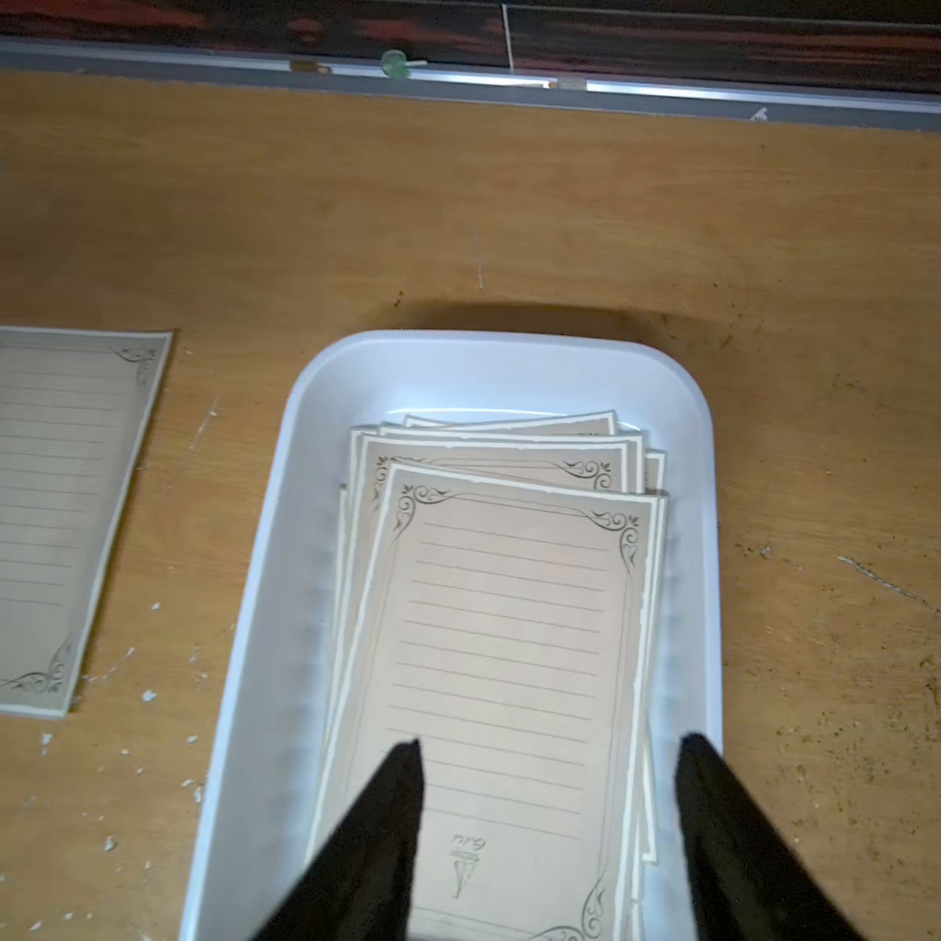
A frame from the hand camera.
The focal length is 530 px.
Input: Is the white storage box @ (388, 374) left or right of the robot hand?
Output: Left.
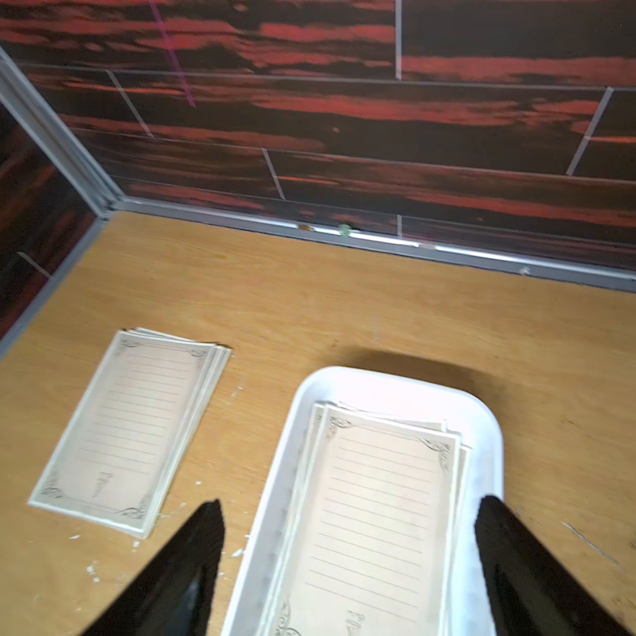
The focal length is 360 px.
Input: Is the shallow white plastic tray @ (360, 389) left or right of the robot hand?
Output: Right.
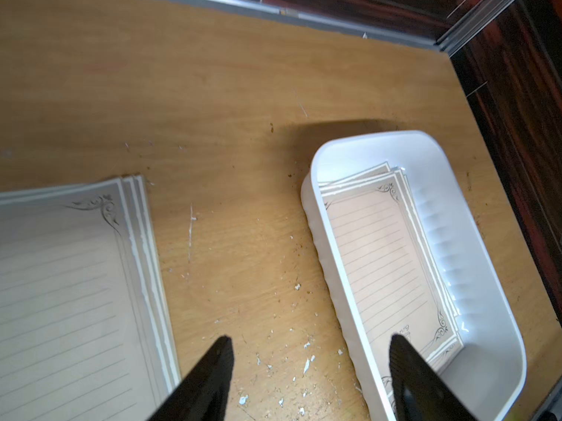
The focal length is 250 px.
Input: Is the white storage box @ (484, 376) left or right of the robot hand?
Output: Right.
